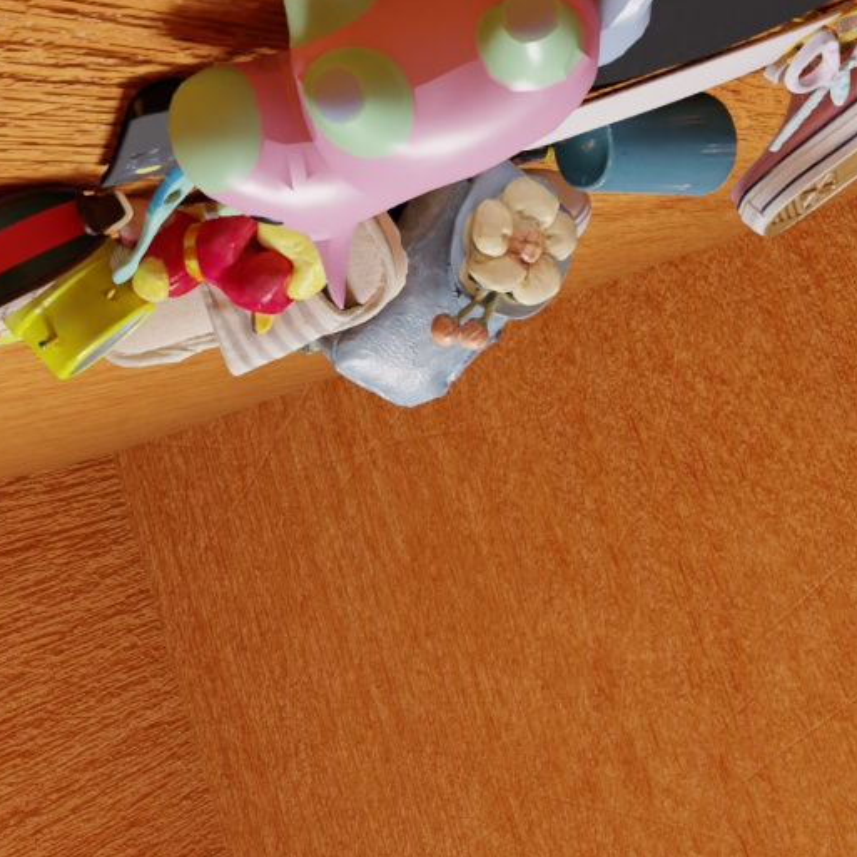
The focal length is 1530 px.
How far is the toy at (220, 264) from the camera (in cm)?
89.6
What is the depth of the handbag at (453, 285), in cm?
104.5
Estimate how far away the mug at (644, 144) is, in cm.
109.6
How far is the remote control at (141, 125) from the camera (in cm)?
74.3
